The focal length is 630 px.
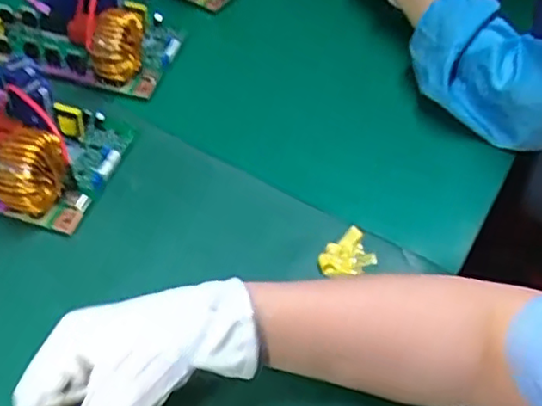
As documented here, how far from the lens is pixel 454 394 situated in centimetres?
42.2

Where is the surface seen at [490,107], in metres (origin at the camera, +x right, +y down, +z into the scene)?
(0.212, -0.092, 0.618)

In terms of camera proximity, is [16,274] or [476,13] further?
[476,13]

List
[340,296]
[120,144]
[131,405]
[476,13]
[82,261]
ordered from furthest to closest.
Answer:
[476,13] > [120,144] > [82,261] > [340,296] > [131,405]

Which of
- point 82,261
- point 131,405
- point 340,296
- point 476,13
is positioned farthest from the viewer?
point 476,13

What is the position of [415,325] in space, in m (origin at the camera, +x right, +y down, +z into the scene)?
(0.093, 0.079, 0.403)

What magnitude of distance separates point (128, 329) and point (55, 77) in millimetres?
384

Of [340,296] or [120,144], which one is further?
[120,144]

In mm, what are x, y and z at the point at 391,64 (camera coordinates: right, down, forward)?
(137, -156, 727)

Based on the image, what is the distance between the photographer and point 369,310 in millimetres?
397

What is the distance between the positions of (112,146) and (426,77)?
30.8 centimetres

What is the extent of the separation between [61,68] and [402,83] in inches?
14.78

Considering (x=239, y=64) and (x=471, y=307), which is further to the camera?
(x=239, y=64)

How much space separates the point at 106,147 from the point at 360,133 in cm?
38.8

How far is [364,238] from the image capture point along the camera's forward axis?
20.63 inches

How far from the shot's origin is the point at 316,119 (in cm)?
85.1

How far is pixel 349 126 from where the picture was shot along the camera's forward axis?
84.1 cm

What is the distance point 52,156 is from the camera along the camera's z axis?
1.625 feet

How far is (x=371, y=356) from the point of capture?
40.8 centimetres

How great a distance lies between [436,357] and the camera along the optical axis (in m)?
0.410

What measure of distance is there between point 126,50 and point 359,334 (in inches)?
14.47

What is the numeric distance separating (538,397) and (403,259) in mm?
166

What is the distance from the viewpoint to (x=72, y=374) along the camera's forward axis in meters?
0.325
